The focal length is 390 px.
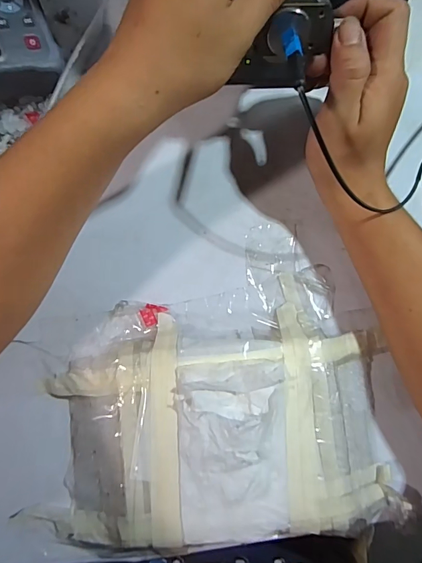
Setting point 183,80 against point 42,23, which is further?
point 42,23

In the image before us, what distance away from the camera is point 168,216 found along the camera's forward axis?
340mm

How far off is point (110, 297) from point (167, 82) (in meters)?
0.179

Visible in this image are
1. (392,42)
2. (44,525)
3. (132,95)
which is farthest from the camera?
(44,525)

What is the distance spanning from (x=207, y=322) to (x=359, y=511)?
0.182 meters

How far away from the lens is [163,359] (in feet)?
0.952

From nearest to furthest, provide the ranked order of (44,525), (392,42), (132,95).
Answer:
(132,95)
(392,42)
(44,525)

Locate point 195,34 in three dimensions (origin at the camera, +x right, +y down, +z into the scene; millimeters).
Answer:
(-8, -129, 203)

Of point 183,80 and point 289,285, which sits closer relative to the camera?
point 183,80

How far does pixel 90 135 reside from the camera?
216mm

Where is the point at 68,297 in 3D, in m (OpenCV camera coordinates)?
(-0.119, 0.014, 0.324)

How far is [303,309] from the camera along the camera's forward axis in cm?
32.8

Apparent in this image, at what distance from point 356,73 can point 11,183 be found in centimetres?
22.0

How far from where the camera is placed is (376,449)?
310 millimetres

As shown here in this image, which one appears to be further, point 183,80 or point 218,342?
point 218,342

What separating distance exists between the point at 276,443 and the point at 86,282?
7.80 inches

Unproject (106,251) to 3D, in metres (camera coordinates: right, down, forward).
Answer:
(-0.089, -0.025, 0.332)

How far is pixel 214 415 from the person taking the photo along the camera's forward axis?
0.271 m

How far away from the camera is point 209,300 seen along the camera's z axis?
33.0 cm

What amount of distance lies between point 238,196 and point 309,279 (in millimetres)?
96

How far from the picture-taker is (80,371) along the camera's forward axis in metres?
0.308

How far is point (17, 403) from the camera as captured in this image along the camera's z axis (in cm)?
30.9

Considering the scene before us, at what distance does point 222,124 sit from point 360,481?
31.8 centimetres
